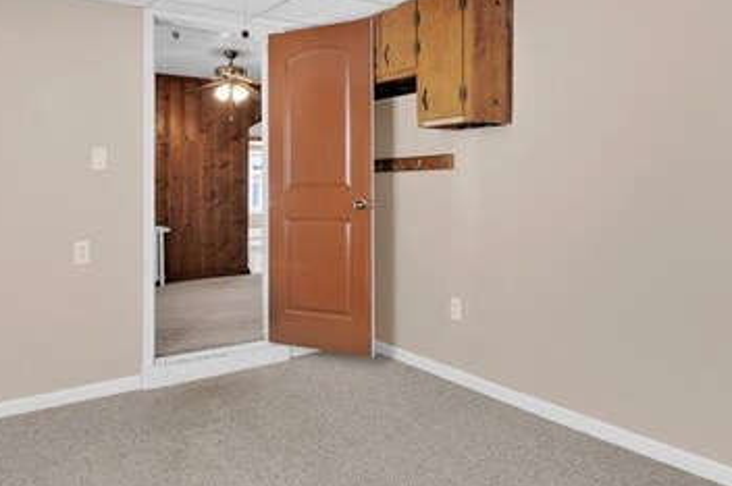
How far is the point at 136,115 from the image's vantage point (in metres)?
3.61

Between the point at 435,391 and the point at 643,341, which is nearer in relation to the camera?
the point at 643,341

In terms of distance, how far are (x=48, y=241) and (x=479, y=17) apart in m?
2.66

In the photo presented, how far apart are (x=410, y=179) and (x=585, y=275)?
4.68 feet

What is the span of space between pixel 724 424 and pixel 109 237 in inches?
127

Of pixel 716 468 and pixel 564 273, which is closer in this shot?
pixel 716 468

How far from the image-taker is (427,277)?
404 cm

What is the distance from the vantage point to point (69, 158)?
3.40 metres

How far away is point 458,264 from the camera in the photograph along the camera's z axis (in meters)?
3.80

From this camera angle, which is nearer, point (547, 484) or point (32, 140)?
point (547, 484)

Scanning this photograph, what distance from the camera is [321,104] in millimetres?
4077

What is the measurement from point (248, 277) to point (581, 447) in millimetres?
5112

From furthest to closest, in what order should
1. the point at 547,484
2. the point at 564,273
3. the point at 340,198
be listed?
1. the point at 340,198
2. the point at 564,273
3. the point at 547,484

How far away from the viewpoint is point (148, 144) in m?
3.67

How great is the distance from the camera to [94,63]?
3442 millimetres

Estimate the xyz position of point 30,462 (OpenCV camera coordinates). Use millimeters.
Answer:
(-1474, 953, 2728)

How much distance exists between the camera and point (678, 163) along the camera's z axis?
2.65 metres

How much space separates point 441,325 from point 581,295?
1.06 metres

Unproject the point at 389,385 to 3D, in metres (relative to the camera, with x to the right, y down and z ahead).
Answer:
(0.14, 0.84, 3.76)

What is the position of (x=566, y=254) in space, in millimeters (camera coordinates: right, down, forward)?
(1013, 49, 3149)

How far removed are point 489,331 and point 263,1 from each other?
7.64 feet

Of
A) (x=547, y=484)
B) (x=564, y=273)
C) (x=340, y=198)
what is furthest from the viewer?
(x=340, y=198)

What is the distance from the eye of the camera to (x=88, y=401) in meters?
3.49
